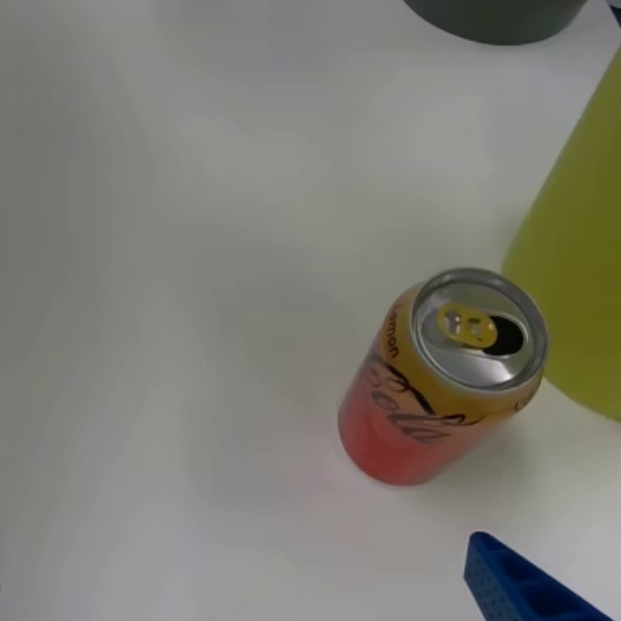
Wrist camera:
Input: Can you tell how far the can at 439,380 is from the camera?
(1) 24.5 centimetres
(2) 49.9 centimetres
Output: 1
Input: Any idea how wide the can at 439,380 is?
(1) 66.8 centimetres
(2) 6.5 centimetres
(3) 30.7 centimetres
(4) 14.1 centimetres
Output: 2
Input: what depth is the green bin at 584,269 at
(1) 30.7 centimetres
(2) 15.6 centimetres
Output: 1
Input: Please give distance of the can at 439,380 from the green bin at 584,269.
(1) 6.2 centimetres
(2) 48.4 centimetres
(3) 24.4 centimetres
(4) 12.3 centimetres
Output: 4
